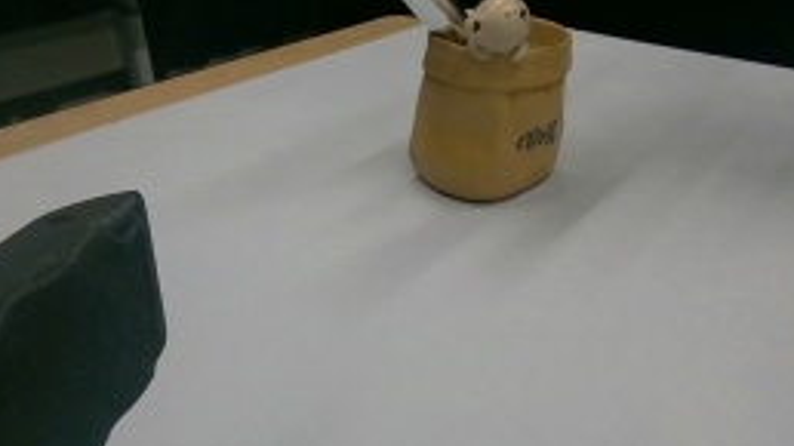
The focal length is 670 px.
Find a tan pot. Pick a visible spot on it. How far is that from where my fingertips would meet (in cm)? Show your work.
Where the fingertips would meet: at (502, 255), depth: about 11.2 cm
Tan pot: at (490, 103), depth: about 32.2 cm
Ahead = object depth - fingertip depth = 32.2 - 11.2 = 21.0 cm
Right of the fingertips: about 1.3 cm
Down from the fingertips: about -6.9 cm
Straight-line distance = sqrt(ahead^2 + right^2 + down^2) = sqrt(21.0^2 + 1.3^2 + (-6.9)^2) = 22.1 cm
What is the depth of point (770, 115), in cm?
47.7
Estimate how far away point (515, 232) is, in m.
0.327
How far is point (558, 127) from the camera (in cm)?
35.5
